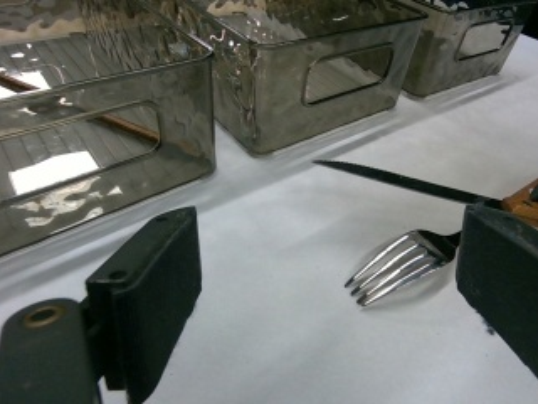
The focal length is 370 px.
- For grasp planning: is the width of the fork at <421, 251> less than 9 millimetres?
- No.
- Which way, up or down in the image, would the blade at <385, 177> have to slide to end up at the fork at <421, 251>?
- Down.
- which way should the blade at <385, 177> move sideways to be horizontally centered in the image? one word please.
- Left.
- Give the horizontal direction the fork at <421, 251> has to move in to be centred in the image.
- Left.
